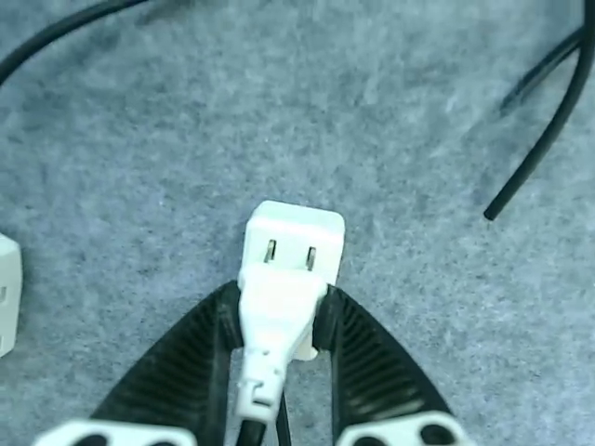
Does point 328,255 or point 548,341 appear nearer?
point 328,255

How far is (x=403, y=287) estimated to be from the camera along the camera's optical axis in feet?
0.49

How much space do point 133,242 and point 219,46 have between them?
7.2cm

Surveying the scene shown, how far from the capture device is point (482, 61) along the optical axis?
4.69 inches

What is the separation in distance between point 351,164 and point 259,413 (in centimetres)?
7.6

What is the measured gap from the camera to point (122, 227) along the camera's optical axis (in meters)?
0.14

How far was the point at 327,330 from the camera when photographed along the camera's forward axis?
0.381 feet

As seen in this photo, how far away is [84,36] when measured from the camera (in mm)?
120

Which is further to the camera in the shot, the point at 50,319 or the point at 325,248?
the point at 50,319

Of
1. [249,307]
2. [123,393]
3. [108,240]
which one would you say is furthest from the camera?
[108,240]

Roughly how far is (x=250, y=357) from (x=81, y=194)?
8.1cm

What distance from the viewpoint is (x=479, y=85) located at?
0.12 metres

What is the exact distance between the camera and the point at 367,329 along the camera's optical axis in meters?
0.11

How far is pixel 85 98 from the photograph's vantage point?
5.00 inches

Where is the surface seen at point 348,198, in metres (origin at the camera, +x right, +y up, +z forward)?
(0.014, 0.008, 0.137)

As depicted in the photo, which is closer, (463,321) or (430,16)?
(430,16)

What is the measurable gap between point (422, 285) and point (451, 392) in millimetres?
52

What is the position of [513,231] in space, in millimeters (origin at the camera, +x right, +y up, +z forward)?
(69, -3, 139)

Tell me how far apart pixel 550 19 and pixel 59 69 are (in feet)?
0.46

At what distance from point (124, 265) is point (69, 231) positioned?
0.02 metres

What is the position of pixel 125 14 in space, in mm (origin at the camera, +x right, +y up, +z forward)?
(-50, 59, 118)

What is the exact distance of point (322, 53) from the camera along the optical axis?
12.0cm

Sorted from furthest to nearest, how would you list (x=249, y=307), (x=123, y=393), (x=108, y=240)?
(x=108, y=240)
(x=249, y=307)
(x=123, y=393)
